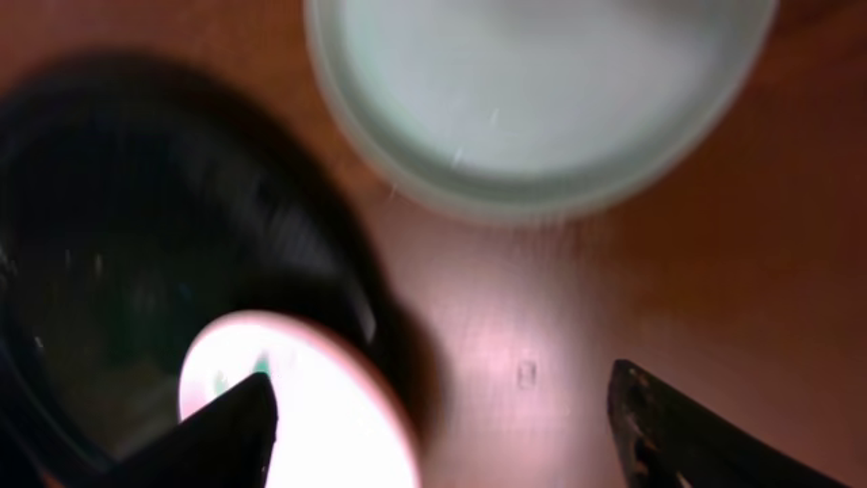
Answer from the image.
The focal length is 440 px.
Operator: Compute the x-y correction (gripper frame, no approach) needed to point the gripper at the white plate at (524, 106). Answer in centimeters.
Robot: 4.4 centimeters right / 4.3 centimeters up.
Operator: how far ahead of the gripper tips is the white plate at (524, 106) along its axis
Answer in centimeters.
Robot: 14.5 centimeters.
